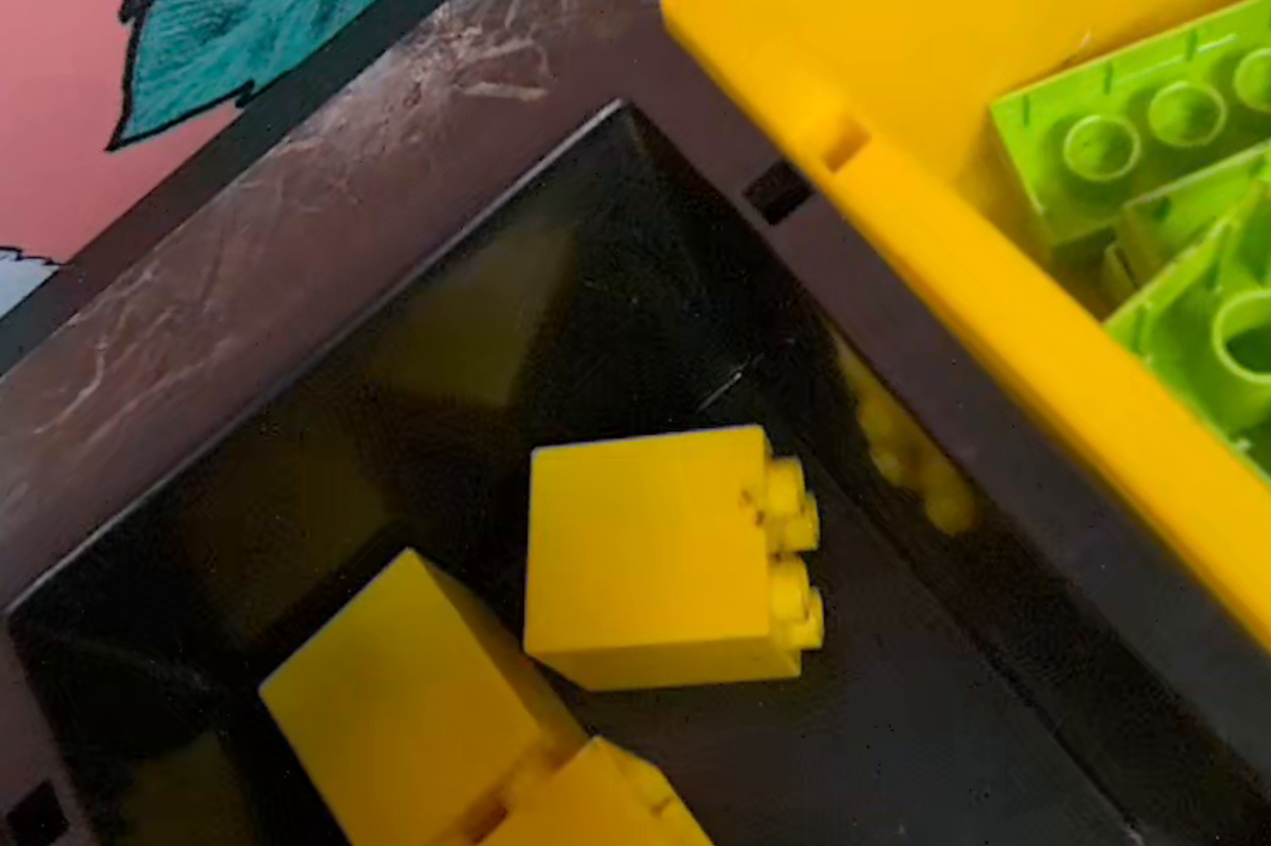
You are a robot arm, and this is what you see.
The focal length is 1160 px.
Work out how far the small yellow brick at column 420, row 721 is from the camera's viewpoint. Report lengths in inches.
6.8
Determine whether the small yellow brick at column 420, row 721 is wider than 2.7 inches. Return a boolean.
false
